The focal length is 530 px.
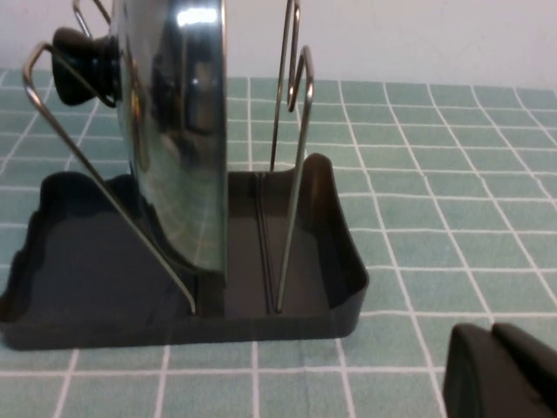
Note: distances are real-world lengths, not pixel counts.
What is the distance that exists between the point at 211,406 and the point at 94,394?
6.3cm

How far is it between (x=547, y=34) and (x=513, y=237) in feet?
1.011

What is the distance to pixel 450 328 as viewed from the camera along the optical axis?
345 mm

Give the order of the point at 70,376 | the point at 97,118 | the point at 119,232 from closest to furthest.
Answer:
the point at 70,376, the point at 119,232, the point at 97,118

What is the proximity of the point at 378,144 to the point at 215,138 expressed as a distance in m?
0.332

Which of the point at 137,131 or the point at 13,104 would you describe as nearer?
the point at 137,131

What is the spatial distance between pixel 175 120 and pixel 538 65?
565mm

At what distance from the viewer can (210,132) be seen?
0.206 m

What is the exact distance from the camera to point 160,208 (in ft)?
0.782

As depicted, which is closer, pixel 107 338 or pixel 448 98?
pixel 107 338

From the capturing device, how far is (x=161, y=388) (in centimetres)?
29.2

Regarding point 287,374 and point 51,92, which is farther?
point 51,92

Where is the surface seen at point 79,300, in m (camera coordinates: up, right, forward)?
(-0.050, -0.123, 0.332)

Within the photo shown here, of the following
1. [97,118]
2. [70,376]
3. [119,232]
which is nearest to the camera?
[70,376]

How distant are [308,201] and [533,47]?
0.379 m

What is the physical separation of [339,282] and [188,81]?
0.204 m

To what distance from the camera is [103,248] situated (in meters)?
0.367

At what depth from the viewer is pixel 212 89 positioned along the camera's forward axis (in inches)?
7.73

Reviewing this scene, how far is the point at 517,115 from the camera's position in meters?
0.587

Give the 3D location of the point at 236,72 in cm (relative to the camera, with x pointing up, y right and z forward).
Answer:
(16.2, -4.5, 57.9)

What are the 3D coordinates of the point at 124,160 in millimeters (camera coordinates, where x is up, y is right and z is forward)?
(51, -129, 448)

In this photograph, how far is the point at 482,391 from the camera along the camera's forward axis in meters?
0.090

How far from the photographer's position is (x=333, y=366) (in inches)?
12.39
